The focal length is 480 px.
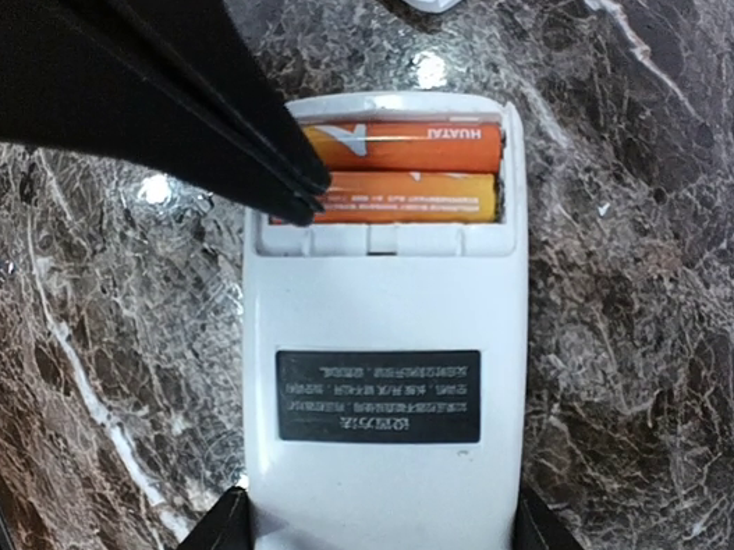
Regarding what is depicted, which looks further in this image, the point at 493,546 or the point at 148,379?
the point at 148,379

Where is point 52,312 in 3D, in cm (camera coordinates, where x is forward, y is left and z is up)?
(11.9, 9.2, -1.1)

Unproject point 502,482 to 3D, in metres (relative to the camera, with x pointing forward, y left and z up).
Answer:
(0.079, -0.025, -0.038)

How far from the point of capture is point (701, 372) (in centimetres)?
8.8

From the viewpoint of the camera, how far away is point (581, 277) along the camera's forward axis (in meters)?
0.094

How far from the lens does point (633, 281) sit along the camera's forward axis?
92 millimetres

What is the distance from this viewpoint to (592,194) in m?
0.095

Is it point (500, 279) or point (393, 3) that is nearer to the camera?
point (500, 279)

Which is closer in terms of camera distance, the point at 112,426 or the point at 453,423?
the point at 453,423

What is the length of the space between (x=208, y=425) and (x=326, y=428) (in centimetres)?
4.1

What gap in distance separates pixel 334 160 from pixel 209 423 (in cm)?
6.9

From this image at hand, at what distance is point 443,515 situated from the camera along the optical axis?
0.080 m

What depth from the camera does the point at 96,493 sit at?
115mm

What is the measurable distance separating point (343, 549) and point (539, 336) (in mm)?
59

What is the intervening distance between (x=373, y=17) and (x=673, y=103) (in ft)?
0.246

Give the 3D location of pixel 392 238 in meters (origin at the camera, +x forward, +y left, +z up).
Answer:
(0.085, -0.004, 0.006)

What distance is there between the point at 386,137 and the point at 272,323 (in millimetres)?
41

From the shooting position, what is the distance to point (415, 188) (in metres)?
0.087

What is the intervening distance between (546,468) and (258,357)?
0.066 meters

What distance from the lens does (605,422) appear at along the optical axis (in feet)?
0.302

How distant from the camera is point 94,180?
11.8 cm
